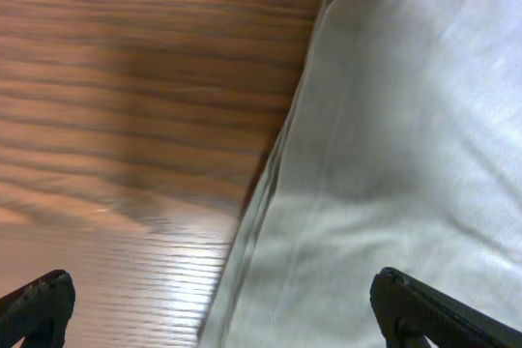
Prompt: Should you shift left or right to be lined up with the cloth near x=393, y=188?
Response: Right, I think.

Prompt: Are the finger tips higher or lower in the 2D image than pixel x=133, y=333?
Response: The finger tips are higher in the 2D image.

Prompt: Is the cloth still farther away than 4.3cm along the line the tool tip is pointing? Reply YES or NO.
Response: YES.

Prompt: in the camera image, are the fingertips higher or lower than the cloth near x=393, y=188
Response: The fingertips are lower in the camera image.

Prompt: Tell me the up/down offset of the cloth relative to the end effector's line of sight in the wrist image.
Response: Just 0.3cm up.

